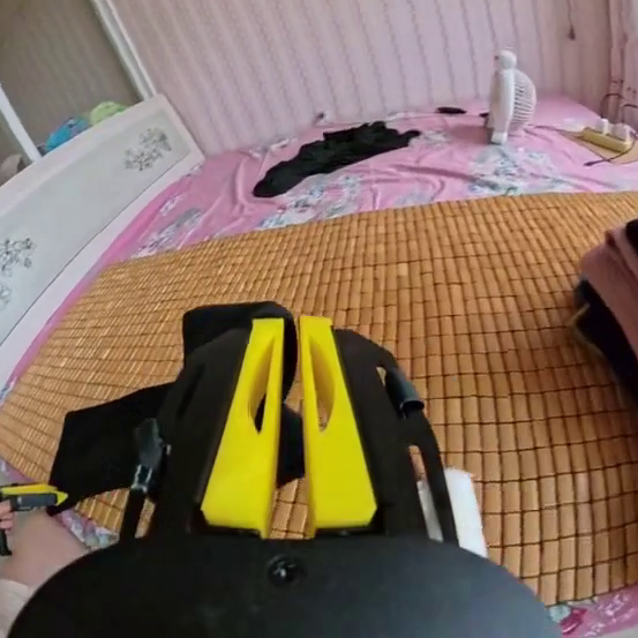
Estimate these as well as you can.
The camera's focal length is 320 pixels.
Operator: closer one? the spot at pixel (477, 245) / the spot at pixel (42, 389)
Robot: The spot at pixel (477, 245).
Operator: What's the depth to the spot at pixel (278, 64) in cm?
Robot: 154.4 cm.
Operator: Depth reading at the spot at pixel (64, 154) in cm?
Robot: 113.9 cm.
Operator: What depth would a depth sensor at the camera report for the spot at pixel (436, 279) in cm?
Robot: 64.3 cm.
